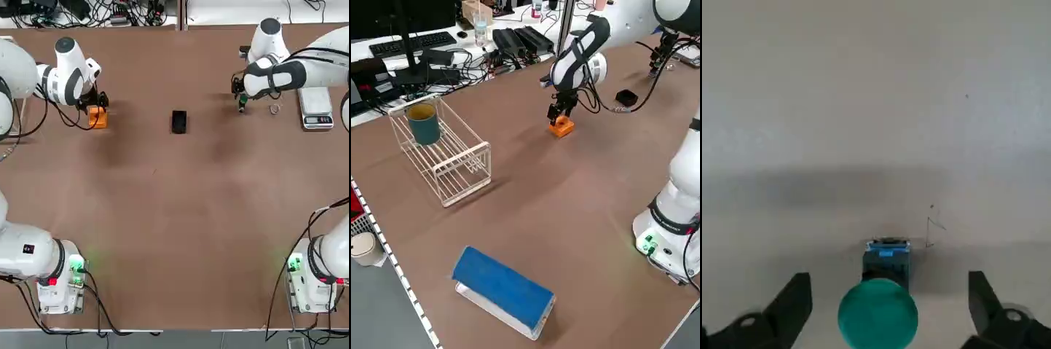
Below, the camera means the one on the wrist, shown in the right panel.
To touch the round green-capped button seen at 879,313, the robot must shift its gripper zero centimetres to the left, zero centimetres down and three centimetres back.
